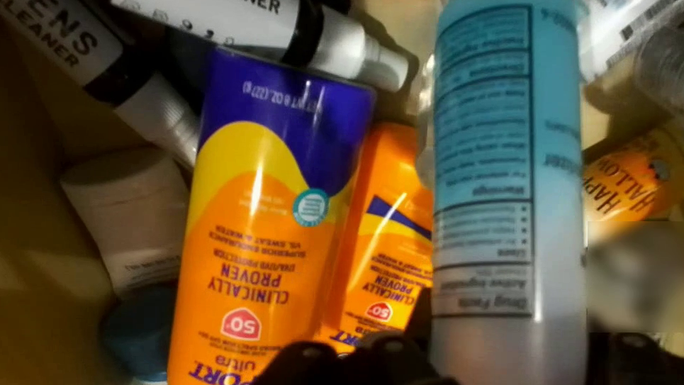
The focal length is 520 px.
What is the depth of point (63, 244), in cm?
21.0
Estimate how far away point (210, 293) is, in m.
0.183
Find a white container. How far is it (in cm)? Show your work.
Position in the image: (127, 190)
Edge pixels: (109, 154), (171, 280)
Span in pixels = √((171 - 109)² + (280 - 154)²) = 140 px
True span ≈ 5.9 cm
Depth = focal length · true span / span in pixels = 520 · 5.9 / 140 = 21.9 cm
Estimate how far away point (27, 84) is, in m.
0.194
